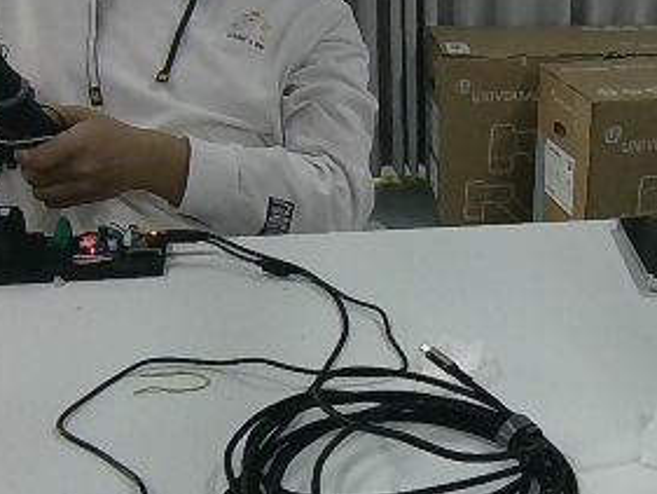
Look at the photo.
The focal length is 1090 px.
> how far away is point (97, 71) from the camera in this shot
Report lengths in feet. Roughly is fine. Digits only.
4
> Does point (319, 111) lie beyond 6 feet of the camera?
No
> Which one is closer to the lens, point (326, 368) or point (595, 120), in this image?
point (326, 368)
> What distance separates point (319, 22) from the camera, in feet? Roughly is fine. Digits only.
5
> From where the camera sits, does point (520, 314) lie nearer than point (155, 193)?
Yes
